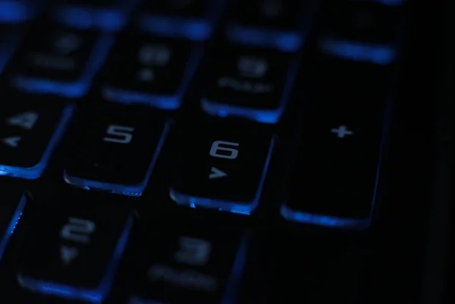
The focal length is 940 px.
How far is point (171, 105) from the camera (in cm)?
17.1
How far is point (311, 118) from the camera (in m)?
0.16
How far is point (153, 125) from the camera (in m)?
0.17
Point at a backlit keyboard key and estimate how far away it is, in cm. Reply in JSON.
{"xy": [339, 145], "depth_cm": 16.0}
